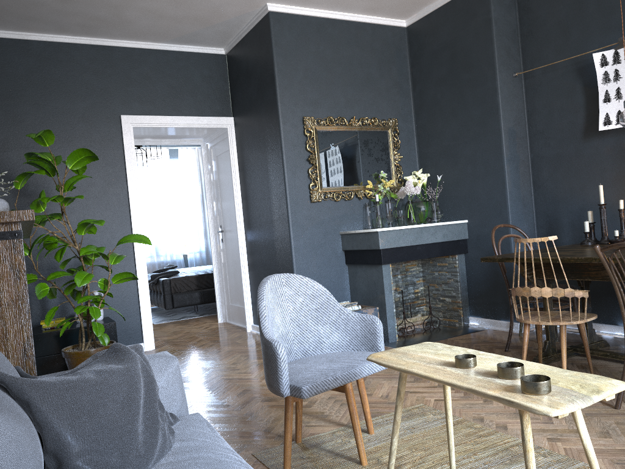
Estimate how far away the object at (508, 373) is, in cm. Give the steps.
Edge pixels: (455, 355), (551, 391)
Physical size ≈ 28.3 cm
Size in the image = sqrt((551 - 455)^2 + (391 - 355)^2) = 103 px
Focal length ≈ 540 px
Depth = focal length * physical size / size in the image = 540 * 28.3 / 103 = 148.4 cm
